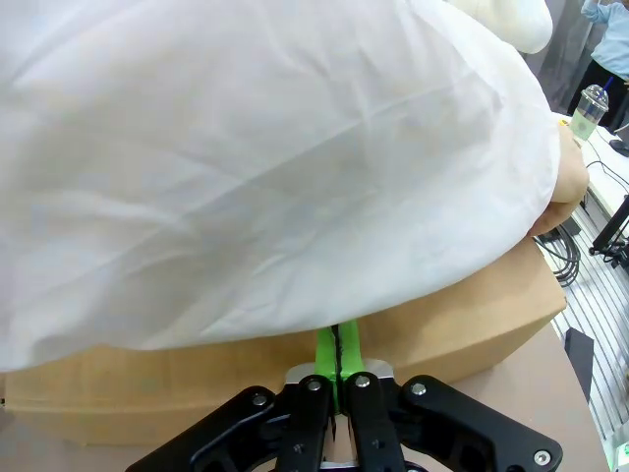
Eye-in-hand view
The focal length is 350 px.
[request] please estimate depth for the plastic cup seen at column 589, row 102
(in millimetres)
[reply] ~675 mm
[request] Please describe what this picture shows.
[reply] The picture shows a robotic gripper in front of a large white fabric-covered object and a brown cardboard box, with a table, cables and a person in the background.
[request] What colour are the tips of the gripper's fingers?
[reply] The tips of the gripper's fingers are bright green.
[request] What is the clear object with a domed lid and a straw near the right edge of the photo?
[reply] A plastic drink cup
[request] Please report the distance between the lens and the brown cardboard carton seen at column 463, row 320. (in millimetres)
[reply] ~191 mm
